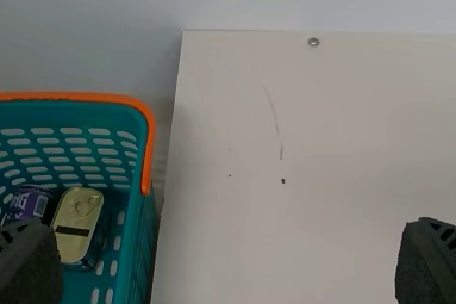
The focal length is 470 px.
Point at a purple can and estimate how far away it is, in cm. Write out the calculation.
Pixel: (30, 200)
Edges: (11, 201), (44, 215)
Apparent size = √((44 − 11)² + (215 − 201)²) = 36 px
Physical size ≈ 4.6 cm
Distance = focal length × physical size ÷ apparent size = 470 × 4.6 ÷ 36 = 60.1 cm
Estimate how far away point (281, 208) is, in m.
0.494
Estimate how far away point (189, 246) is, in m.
0.473
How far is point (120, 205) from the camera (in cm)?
62.6
